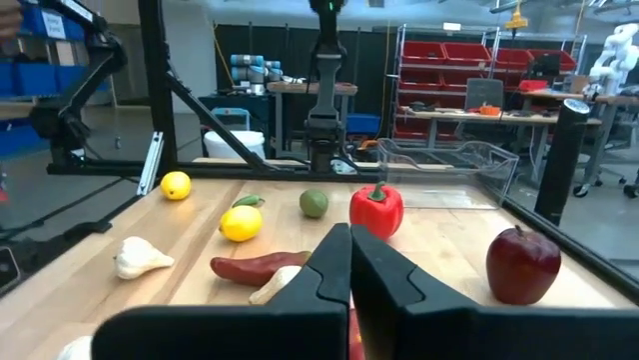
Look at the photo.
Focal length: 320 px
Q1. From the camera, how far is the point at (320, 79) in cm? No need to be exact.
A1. 76 cm

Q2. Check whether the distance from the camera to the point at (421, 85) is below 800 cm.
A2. yes

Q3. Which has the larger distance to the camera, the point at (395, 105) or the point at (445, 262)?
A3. the point at (395, 105)

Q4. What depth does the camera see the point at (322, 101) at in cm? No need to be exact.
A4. 75 cm

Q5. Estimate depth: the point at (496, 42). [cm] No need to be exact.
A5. 386 cm

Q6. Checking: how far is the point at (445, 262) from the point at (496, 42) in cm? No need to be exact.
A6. 429 cm

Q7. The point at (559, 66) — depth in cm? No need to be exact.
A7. 366 cm

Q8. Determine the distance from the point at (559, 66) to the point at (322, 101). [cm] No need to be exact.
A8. 412 cm

